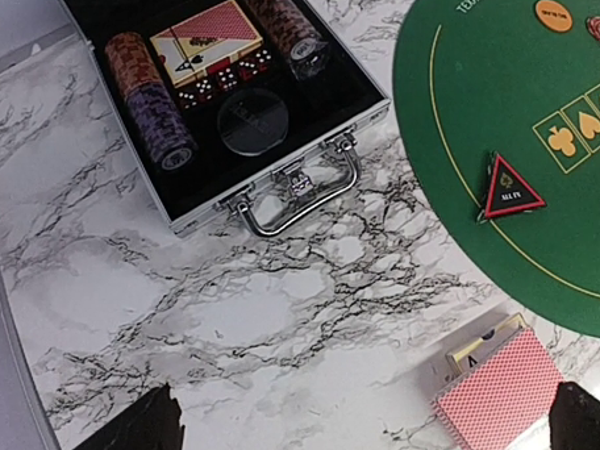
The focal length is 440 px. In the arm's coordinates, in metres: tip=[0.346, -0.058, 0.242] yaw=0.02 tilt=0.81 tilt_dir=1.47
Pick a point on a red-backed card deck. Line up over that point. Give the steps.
Red-backed card deck: pixel (492, 401)
Where the gripper would land: (325, 373)
Gap right in the picture ≈ 0.117 m
Gap up in the picture ≈ -0.025 m
Picture right, in the arm's axes = (cos(yaw), sin(yaw)) = (cos(0.02), sin(0.02)) = (1.000, 0.020)
Picture up, in the arm's axes = (-sin(yaw), cos(yaw)) = (-0.020, 1.000)
Move = gap right · picture right + gap up · picture up = 0.117 · (1.000, 0.020) + (-0.025) · (-0.020, 1.000) = (0.118, -0.023) m
Goal = tip + move = (0.346, -0.058) + (0.118, -0.023) = (0.464, -0.081) m
Length of the move = √(0.118² + (-0.023)²) = 0.120 m
Lined up already (within 0.02 m)? 0.120 ≥ 0.02, so no
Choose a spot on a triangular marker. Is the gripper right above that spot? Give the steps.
Triangular marker: pixel (511, 194)
Where the gripper would land: (325, 373)
Gap right in the picture ≈ 0.158 m
Gap up in the picture ≈ 0.142 m
Picture right, in the arm's axes = (cos(yaw), sin(yaw)) = (cos(0.02), sin(0.02)) = (1.000, 0.020)
Picture up, in the arm's axes = (-sin(yaw), cos(yaw)) = (-0.020, 1.000)
Move = gap right · picture right + gap up · picture up = 0.158 · (1.000, 0.020) + 0.142 · (-0.020, 1.000) = (0.155, 0.145) m
Goal = tip + move = (0.346, -0.058) + (0.155, 0.145) = (0.501, 0.087) m
Length of the move = √(0.155² + 0.145²) = 0.212 m
Lined up (within 0.02 m)? 0.212 ≥ 0.02, so no
